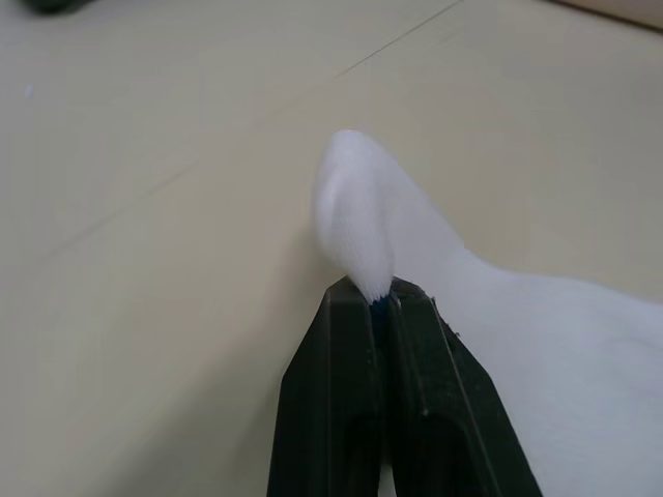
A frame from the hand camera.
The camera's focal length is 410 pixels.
The range from the camera to the point at (283, 395) is 2.4 in.
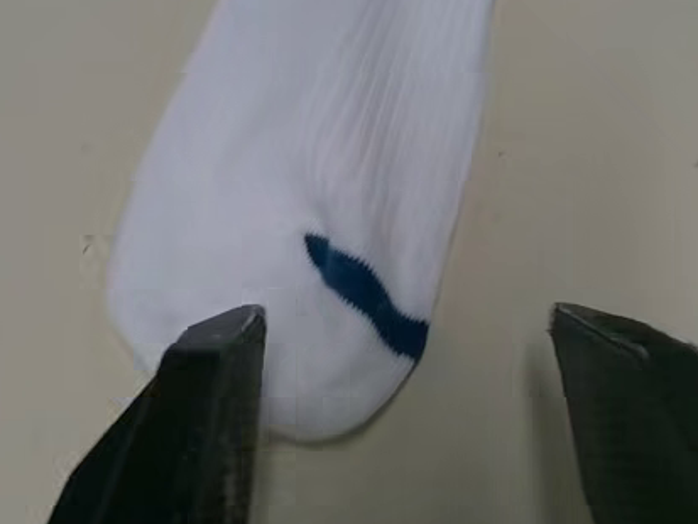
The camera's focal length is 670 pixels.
The range from the camera to the point at (337, 245) is 4.9 in.
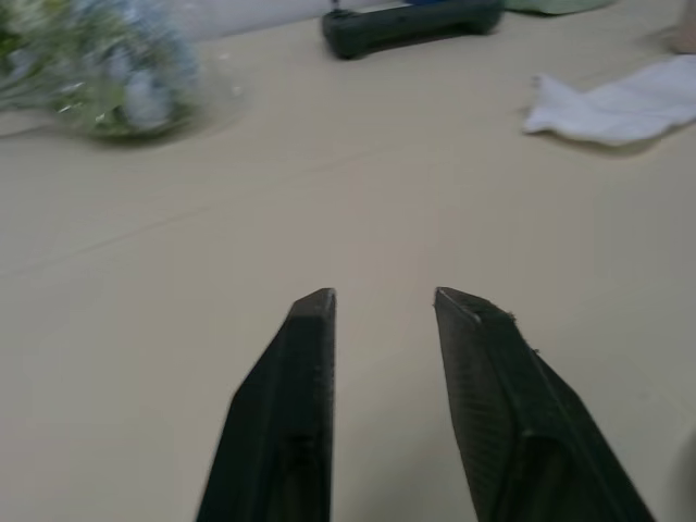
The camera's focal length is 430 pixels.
The range from the camera to the point at (530, 392) is 2.4 in.
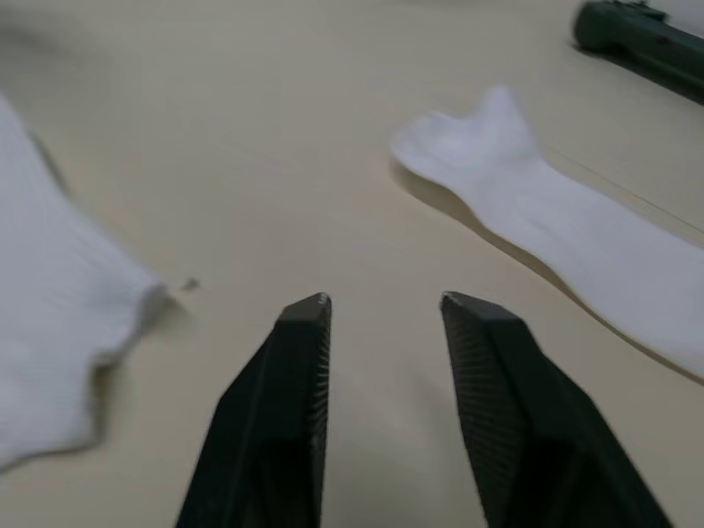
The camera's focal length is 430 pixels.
The range from the camera to the point at (452, 303) is 3.7 in.
